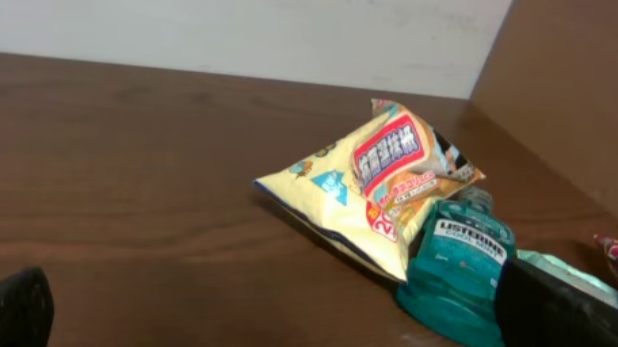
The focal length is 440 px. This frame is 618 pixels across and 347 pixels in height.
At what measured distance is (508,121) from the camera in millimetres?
696

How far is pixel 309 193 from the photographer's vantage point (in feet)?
1.106

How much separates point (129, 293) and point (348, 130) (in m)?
0.347

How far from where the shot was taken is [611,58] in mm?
557

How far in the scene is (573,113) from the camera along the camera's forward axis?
602mm

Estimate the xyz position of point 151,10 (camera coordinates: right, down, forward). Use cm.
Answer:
(-19.9, -20.5, 52.4)

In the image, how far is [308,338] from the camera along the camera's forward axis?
11.57 inches

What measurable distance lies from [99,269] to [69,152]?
0.146m

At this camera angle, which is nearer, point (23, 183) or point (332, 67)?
point (23, 183)

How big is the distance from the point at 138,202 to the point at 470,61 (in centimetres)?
58.4

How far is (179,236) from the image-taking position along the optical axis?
0.335m

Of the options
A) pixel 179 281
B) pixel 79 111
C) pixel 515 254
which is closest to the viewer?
pixel 179 281

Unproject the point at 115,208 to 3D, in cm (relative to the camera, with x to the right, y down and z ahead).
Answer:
(-15.5, 2.8, 34.1)

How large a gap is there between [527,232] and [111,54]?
52.5 cm

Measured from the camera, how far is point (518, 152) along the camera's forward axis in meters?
0.641

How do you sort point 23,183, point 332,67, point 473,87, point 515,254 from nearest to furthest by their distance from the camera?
point 23,183
point 515,254
point 332,67
point 473,87

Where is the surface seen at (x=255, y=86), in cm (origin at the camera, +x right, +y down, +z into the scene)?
(-7.5, -12.2, 60.1)

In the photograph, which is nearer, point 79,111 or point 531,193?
point 79,111

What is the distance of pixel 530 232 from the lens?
18.54 inches

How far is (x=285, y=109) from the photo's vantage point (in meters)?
0.564

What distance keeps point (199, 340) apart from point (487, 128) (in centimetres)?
55.9

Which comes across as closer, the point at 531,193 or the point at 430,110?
the point at 531,193

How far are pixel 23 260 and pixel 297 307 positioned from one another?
0.615ft
